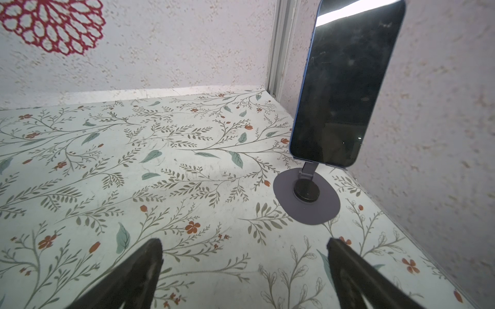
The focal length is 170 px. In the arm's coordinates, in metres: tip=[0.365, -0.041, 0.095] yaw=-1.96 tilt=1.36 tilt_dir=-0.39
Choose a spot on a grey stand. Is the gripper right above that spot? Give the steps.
Grey stand: at (308, 198)
Going straight down, the gripper lands at: (240, 296)
Gap right in the image ≈ 0.086 m
Gap up in the image ≈ 0.095 m
Image right, in the arm's axes = (cos(yaw), sin(yaw)) = (cos(-1.96), sin(-1.96)) = (-0.379, -0.925)
Image up, in the arm's axes = (-sin(yaw), cos(yaw)) = (0.925, -0.379)
Move = gap right × image right + gap up × image up = 0.086 × (-0.379, -0.925) + 0.095 × (0.925, -0.379) = (0.055, -0.116) m
New position = tip + move = (0.365, -0.041) + (0.055, -0.116) = (0.420, -0.157) m
Distance to move = √(0.055² + (-0.116)²) = 0.128 m
Lined up (within 0.02 m)? 0.128 ≥ 0.02, so no
